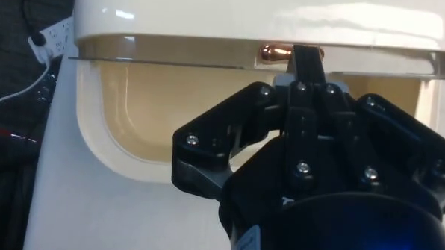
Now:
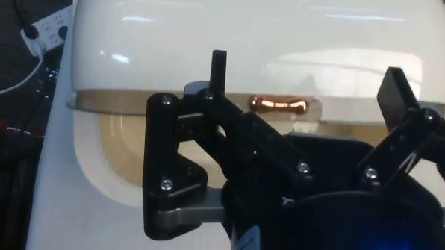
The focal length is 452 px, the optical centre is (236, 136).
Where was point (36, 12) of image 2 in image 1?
[44, 19]
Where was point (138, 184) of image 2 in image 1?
[142, 159]
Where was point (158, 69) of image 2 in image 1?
[165, 18]
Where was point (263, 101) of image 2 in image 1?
[275, 49]
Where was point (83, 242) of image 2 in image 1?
[85, 231]
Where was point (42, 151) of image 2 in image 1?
[44, 136]
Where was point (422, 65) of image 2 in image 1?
[440, 19]
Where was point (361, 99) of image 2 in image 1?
[378, 53]
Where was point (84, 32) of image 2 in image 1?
out of view
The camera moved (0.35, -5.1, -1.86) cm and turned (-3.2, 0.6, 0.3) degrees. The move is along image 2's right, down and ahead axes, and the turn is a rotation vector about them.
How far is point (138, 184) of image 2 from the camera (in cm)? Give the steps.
In image 1: (142, 159)
Lens distortion: small
With the camera's turn undone = (142, 159) rotated by (3.2, -0.6, -0.3) degrees = (137, 134)
Disparity in y = 134 - 184 = -50 px
Pixels from centre = 134 - 136 = -2 px
Depth = (focal length * move down - pixels from centre * move ahead) / disparity = (452 * (-5.1) - (-2) * (-1.86)) / (-50) = (-2305.2 - 3.72) / (-50) = -2308.92 / (-50) = 46.2 cm
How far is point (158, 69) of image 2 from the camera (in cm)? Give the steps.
In image 1: (165, 18)
Lens distortion: small
With the camera's turn undone = (165, 18) rotated by (3.2, -0.6, -0.3) degrees = (158, -9)
Disparity in y = -9 - 69 = -78 px
Pixels from centre = -9 - 136 = -145 px
Depth = (focal length * move down - pixels from centre * move ahead) / disparity = (452 * (-5.1) - (-145) * (-1.86)) / (-78) = (-2305.2 - 269.7) / (-78) = -2574.9 / (-78) = 33.0 cm
